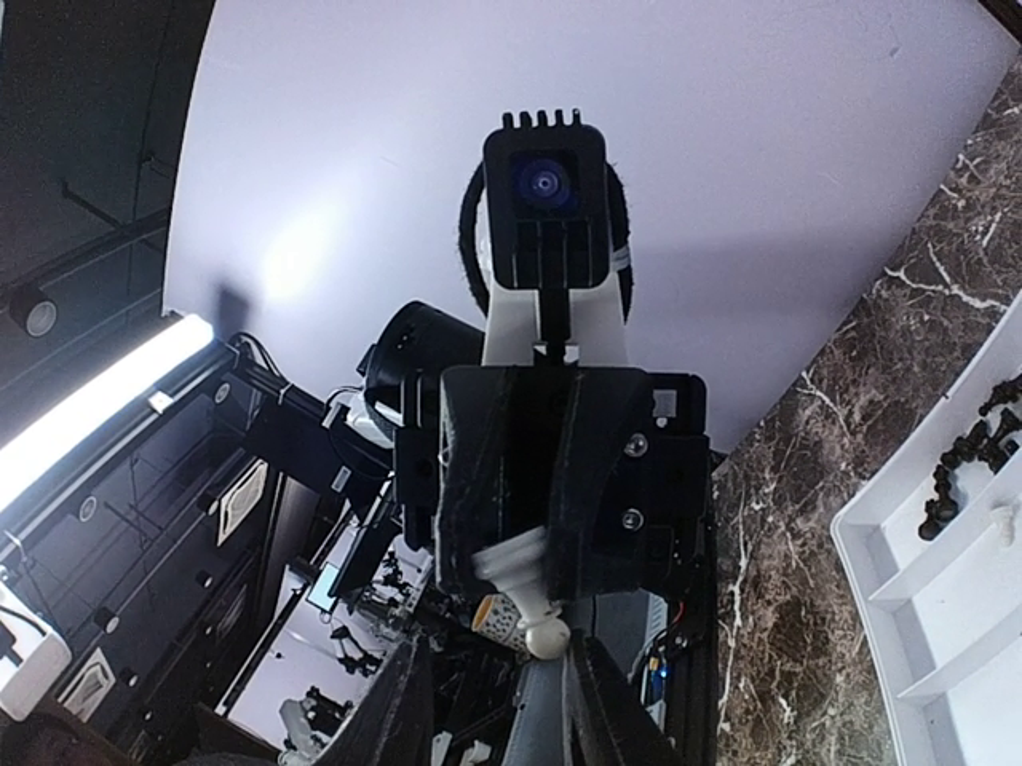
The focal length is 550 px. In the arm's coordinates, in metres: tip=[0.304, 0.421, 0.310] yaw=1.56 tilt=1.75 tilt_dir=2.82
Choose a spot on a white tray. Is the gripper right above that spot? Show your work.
White tray: pixel (938, 602)
Spot straight below the gripper: below the image
Offset right in the image ≈ 0.055 m
Offset up in the image ≈ 0.157 m
Image right, in the arm's axes = (cos(yaw), sin(yaw)) = (cos(1.56), sin(1.56)) = (0.011, 1.000)
Image up, in the arm's axes = (-sin(yaw), cos(yaw)) = (-1.000, 0.011)
Move = offset right × image right + offset up × image up = 0.055 × (0.011, 1.000) + 0.157 × (-1.000, 0.011) = (-0.156, 0.057) m
Goal = tip + move = (0.304, 0.421) + (-0.156, 0.057) = (0.148, 0.478) m
Length of the move = √((-0.156)² + 0.057²) = 0.166 m
Lined up (within 0.02 m)? 0.166 ≥ 0.02, so no
